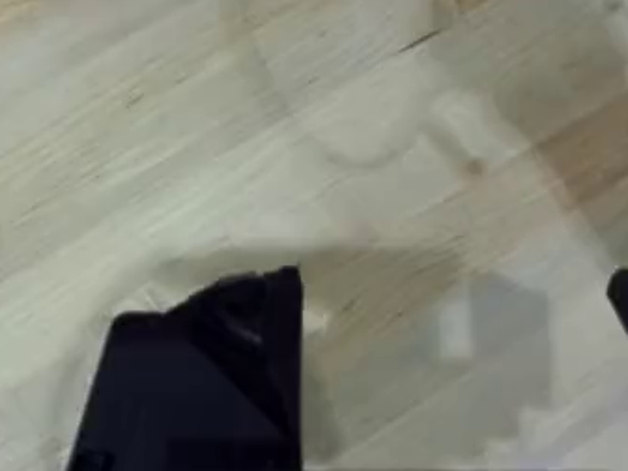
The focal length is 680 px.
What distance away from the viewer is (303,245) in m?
0.396

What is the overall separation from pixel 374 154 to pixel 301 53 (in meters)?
0.076

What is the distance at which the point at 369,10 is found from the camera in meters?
0.418

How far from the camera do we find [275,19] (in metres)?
0.415

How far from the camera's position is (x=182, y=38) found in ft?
1.347

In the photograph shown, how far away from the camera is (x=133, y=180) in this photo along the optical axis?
1.303 ft

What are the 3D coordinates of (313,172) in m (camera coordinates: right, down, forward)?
(-0.001, -0.037, 0.402)

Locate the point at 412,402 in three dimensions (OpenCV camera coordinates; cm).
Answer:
(5.6, 9.5, 38.7)

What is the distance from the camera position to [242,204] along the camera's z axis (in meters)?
0.398

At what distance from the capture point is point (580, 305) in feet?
1.310

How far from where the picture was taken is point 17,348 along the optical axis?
381 mm

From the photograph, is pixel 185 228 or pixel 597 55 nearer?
pixel 185 228

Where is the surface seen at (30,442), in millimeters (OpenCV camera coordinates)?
(-157, 114, 374)

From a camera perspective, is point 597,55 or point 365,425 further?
point 597,55

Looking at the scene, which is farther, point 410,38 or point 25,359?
point 410,38

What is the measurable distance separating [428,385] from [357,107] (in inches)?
6.63

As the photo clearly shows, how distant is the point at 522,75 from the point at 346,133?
11.4 cm

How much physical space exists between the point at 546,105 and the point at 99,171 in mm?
270

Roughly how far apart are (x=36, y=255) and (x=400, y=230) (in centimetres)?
21.1

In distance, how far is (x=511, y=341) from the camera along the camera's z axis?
15.54 inches

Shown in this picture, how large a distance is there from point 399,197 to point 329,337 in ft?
0.301
